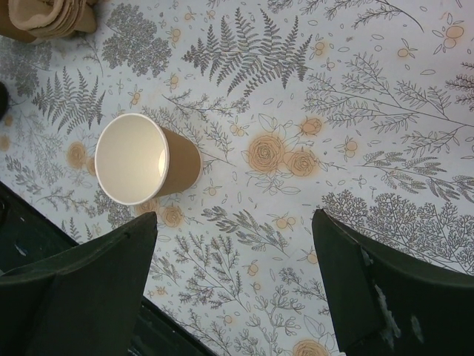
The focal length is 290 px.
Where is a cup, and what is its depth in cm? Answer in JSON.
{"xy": [145, 162], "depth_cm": 34.5}
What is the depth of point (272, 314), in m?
0.316
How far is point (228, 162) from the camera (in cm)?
33.7
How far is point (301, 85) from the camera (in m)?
0.307
